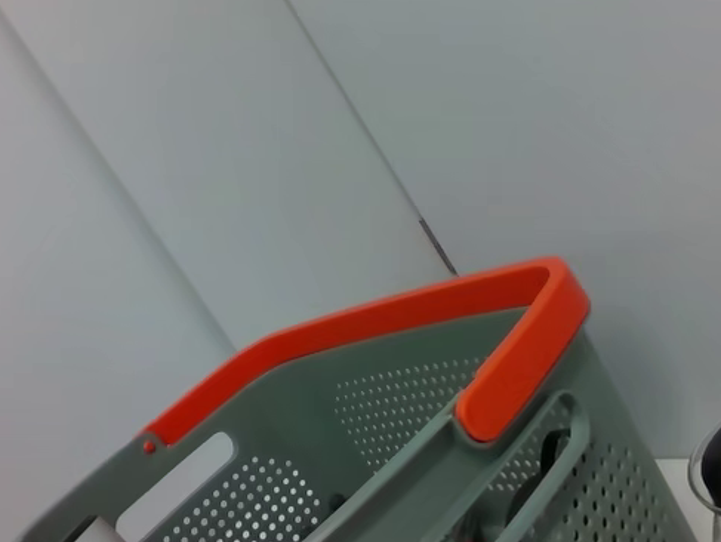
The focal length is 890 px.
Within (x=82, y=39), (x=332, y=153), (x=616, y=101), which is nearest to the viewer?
(x=616, y=101)

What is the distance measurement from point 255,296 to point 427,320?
0.316 metres

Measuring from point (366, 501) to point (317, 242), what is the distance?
0.406 meters

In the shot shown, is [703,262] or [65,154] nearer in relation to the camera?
[703,262]

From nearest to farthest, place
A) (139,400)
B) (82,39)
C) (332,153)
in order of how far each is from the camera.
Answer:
(332,153)
(82,39)
(139,400)

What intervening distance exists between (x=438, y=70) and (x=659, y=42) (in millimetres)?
140

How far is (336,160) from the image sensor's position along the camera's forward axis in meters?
0.649

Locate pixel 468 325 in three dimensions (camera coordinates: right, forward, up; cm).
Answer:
(6.5, 54.2, -3.3)

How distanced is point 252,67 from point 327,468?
1.013 ft

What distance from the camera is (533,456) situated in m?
0.524

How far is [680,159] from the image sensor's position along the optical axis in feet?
1.510

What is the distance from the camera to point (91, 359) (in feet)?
2.914

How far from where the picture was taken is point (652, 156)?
1.542 ft

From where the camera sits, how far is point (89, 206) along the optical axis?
2.940ft

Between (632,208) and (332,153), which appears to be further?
(332,153)

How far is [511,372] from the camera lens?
0.389 meters

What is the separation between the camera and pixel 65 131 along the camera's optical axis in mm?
888

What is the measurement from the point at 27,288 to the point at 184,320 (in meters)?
0.160

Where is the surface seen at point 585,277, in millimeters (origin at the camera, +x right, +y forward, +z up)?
(138, 552, -4)

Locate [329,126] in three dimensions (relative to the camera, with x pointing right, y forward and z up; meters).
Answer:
(-0.022, 0.632, 0.102)

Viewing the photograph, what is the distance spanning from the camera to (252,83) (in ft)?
2.176

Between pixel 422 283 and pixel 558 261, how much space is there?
0.721 ft
